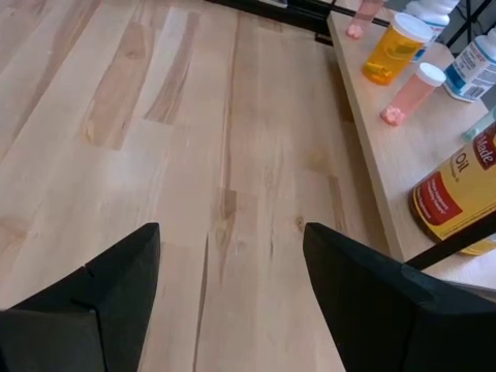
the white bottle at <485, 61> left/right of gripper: Right.
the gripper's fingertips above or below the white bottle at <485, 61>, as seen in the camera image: Below.
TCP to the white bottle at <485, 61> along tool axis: 309 millimetres.
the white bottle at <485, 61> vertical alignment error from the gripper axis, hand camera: Up 52 millimetres.
